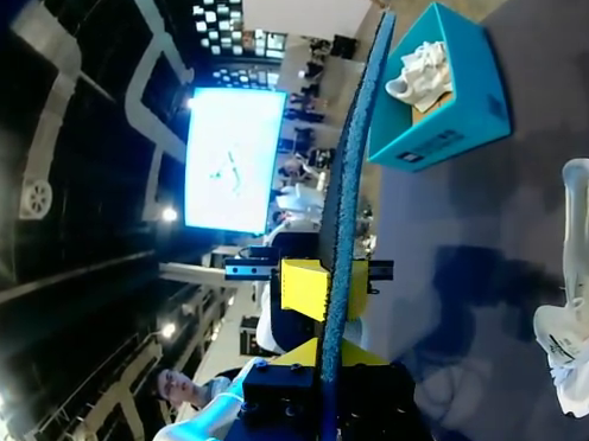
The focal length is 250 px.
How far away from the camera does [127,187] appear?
4.506 m

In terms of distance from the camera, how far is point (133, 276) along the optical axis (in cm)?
480.2

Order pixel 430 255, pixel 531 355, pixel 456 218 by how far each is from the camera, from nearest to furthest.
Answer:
pixel 531 355 < pixel 456 218 < pixel 430 255

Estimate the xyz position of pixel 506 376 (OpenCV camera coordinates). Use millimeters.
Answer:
(324, 239, 224)

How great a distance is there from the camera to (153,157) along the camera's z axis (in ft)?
16.806

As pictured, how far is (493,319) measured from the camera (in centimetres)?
29.5

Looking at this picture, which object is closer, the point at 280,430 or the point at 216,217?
the point at 280,430

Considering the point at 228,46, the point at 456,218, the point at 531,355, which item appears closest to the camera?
the point at 531,355

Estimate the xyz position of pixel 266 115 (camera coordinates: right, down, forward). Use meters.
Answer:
(-0.201, -0.702, 1.566)

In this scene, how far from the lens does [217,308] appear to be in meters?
6.354

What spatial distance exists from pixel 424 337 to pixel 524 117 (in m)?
0.521

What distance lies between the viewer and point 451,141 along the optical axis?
0.404 m

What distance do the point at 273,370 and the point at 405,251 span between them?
0.657 m

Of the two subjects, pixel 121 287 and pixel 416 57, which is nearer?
pixel 416 57

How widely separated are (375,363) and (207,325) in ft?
23.332

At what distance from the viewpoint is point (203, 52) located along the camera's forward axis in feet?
18.038

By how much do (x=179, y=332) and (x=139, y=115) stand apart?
5494 mm

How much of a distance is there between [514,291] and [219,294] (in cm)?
690.5

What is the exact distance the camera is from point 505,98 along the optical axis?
298 millimetres

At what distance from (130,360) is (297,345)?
20.459 feet

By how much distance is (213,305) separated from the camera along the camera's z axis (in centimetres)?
638.4

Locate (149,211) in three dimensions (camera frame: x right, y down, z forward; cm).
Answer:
(-347.0, -29.6, 523.3)

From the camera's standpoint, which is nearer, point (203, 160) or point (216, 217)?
point (203, 160)
